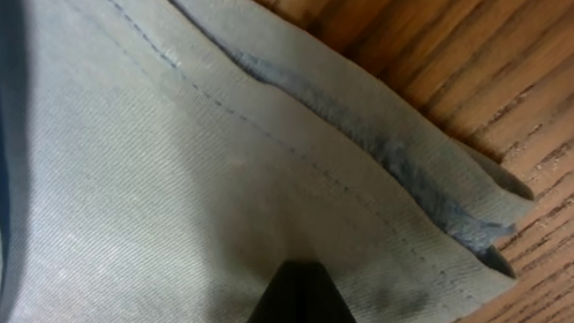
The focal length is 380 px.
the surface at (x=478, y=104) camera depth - 7.3 centimetres
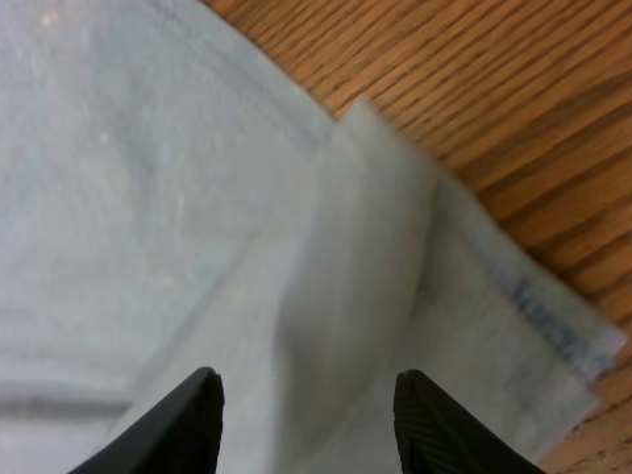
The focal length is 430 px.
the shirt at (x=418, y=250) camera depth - 13.3 centimetres
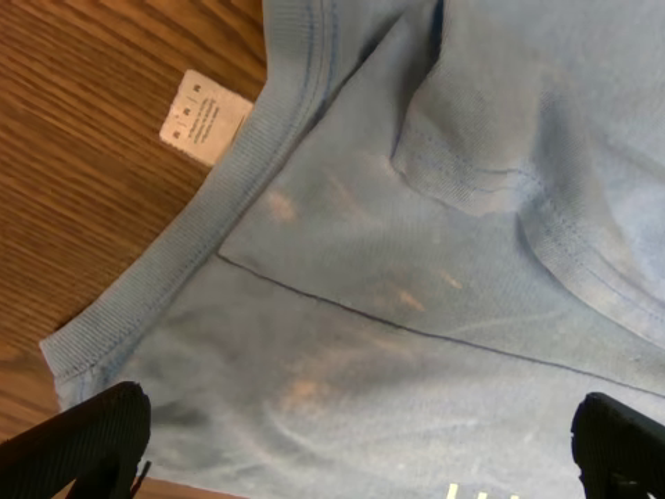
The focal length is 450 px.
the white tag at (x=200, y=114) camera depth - 15.8 centimetres
